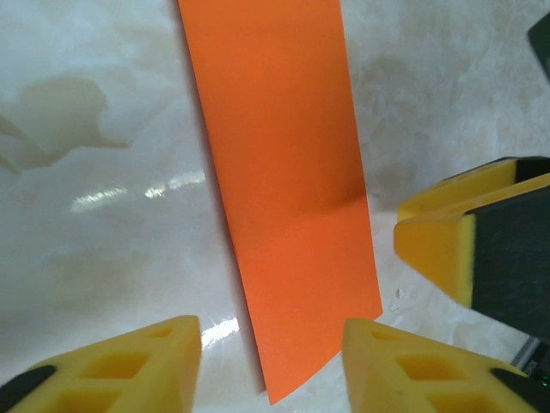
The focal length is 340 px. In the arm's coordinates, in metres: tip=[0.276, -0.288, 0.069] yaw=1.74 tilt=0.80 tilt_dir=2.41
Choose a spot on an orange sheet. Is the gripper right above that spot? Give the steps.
Orange sheet: at (270, 62)
Spot straight below the gripper: (185, 294)
Offset right in the image: about 0.039 m
Offset up in the image: about 0.104 m
Image right, in the arm's axes = (cos(yaw), sin(yaw)) = (cos(1.74), sin(1.74)) = (-0.168, 0.986)
Image up, in the arm's axes = (-sin(yaw), cos(yaw)) = (-0.986, -0.168)
Move = offset right * image right + offset up * image up = 0.039 * (-0.168, 0.986) + 0.104 * (-0.986, -0.168) = (-0.109, 0.021) m
Target = tip + move = (0.276, -0.288) + (-0.109, 0.021) = (0.167, -0.267) m
Length of the move = sqrt((-0.109)^2 + 0.021^2) = 0.111 m
Lined up (within 0.02 m)? 0.111 >= 0.02, so no
